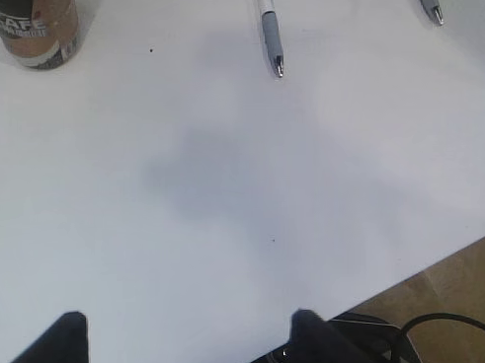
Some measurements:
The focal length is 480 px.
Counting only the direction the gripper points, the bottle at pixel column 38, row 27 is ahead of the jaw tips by 24.2 centimetres.
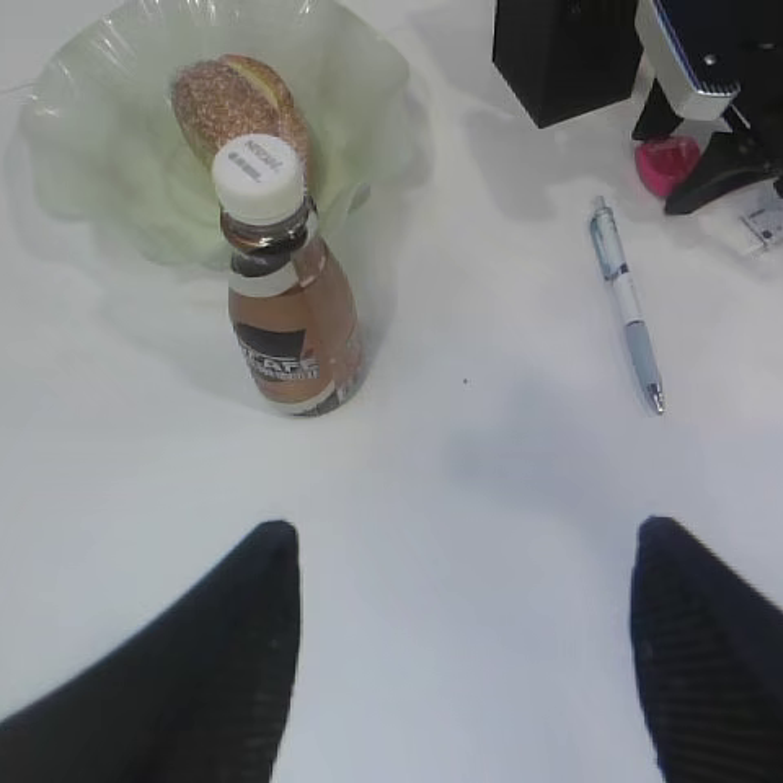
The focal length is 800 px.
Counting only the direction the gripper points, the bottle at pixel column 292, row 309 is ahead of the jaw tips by 22.6 centimetres.
